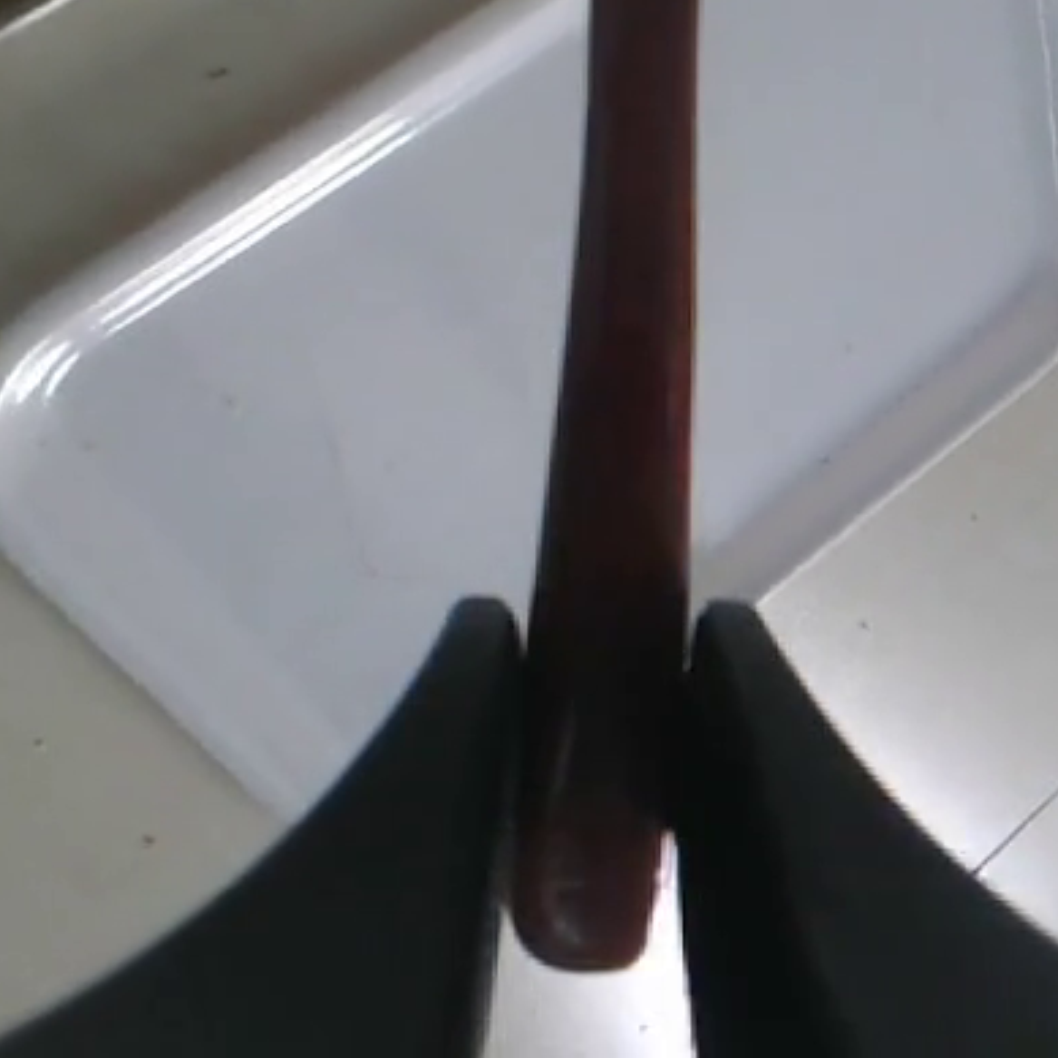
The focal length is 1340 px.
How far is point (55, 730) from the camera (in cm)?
27.2
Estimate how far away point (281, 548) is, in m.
0.281
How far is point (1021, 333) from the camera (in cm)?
38.8
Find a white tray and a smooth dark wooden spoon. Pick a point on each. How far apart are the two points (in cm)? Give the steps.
White tray: pixel (257, 444), depth ~ 26.6 cm
Smooth dark wooden spoon: pixel (607, 626), depth ~ 10.7 cm
Offset across the image ~ 7.0 cm
Depth offset = 26.6 - 10.7 = 15.9 cm
Straight-line distance = sqrt(offset across the image**2 + depth offset**2) = sqrt(7.0**2 + 15.9**2) = 17.4 cm
